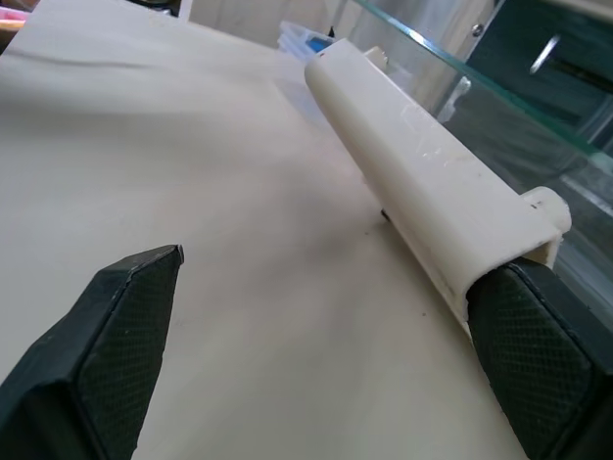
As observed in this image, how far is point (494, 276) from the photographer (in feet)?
0.266

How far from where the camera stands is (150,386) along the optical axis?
7.7cm

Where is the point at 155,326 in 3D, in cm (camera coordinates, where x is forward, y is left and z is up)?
(7.8, 3.1, -2.0)

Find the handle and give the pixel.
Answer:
(422,182)

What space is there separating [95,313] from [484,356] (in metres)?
0.075

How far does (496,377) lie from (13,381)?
0.271ft

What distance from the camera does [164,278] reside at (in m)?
0.085

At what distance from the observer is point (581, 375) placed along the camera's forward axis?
0.058 m

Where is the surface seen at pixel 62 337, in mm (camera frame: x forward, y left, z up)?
(60, 39, -17)

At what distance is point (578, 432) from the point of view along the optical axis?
0.059 metres

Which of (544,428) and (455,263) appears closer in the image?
(544,428)

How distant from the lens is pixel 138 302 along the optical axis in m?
0.071

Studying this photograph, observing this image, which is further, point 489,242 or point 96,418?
point 489,242

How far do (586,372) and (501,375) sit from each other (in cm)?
1.7

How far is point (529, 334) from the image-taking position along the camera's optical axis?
6.8cm

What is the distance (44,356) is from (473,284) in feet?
0.267

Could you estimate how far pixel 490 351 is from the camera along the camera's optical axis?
0.077 m
